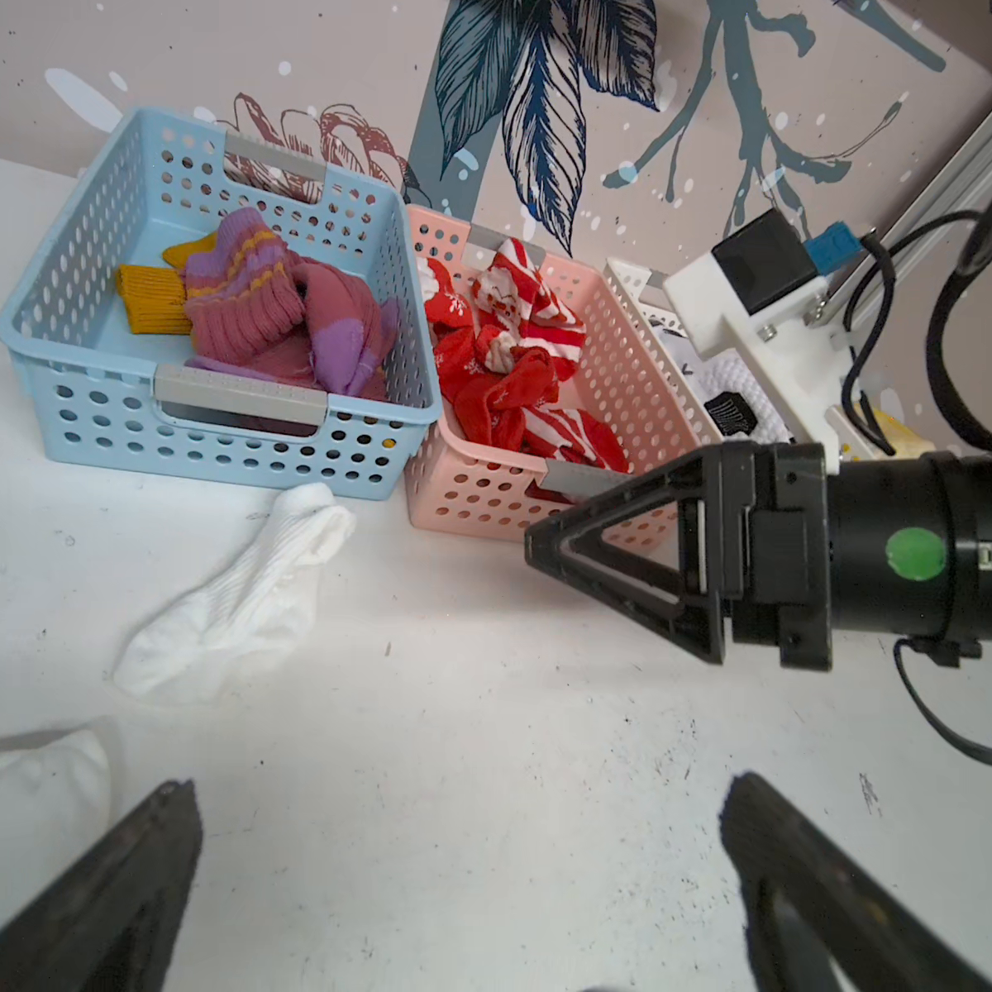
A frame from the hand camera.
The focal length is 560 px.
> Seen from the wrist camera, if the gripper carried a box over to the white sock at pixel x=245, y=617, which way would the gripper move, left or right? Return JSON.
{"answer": "left"}
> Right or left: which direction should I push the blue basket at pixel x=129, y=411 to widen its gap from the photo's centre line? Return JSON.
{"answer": "left"}
